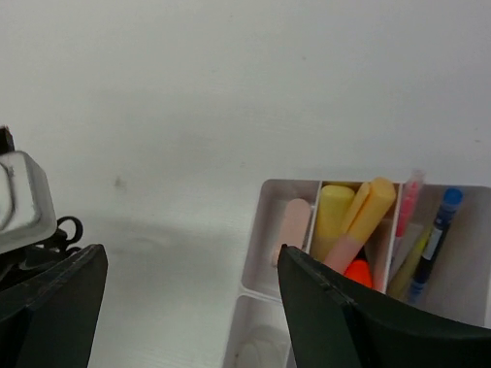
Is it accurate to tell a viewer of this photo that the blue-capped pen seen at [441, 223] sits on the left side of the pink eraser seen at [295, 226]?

no

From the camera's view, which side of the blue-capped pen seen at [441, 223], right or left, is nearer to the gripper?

left

